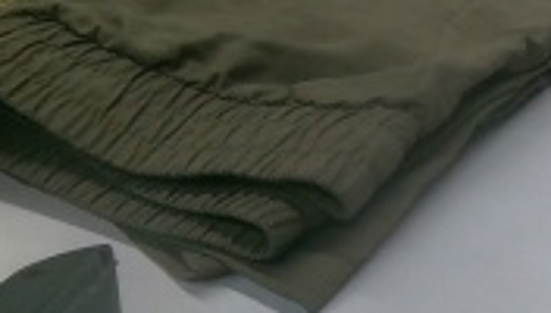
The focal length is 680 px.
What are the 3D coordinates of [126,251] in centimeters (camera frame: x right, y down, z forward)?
(-4.9, 3.3, 23.6)

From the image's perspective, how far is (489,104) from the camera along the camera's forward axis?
26.8 centimetres

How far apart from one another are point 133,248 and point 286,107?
0.072 metres

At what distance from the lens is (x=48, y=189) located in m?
0.256

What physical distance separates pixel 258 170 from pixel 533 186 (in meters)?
0.102

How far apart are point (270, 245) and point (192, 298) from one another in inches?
1.18

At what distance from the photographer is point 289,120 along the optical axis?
24.1 cm

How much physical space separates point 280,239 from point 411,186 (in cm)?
5.5

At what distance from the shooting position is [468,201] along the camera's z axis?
23.6 cm

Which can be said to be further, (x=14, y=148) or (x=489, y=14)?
(x=489, y=14)

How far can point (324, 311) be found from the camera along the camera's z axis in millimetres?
202

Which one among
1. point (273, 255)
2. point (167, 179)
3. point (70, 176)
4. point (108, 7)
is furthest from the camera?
point (108, 7)

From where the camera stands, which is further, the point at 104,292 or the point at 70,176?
the point at 70,176

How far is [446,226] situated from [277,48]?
0.348 feet

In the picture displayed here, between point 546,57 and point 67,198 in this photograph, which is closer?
point 67,198

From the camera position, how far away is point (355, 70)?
0.281 m

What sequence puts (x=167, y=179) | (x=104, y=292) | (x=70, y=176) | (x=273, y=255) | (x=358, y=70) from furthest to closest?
(x=358, y=70) > (x=70, y=176) > (x=167, y=179) > (x=273, y=255) > (x=104, y=292)

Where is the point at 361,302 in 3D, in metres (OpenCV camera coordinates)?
(0.026, 0.044, 0.203)

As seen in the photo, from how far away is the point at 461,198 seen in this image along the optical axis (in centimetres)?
23.8

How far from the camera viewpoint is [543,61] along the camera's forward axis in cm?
28.6

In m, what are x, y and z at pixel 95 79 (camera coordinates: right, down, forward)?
(-0.066, -0.028, 0.270)

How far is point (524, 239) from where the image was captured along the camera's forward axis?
0.216m
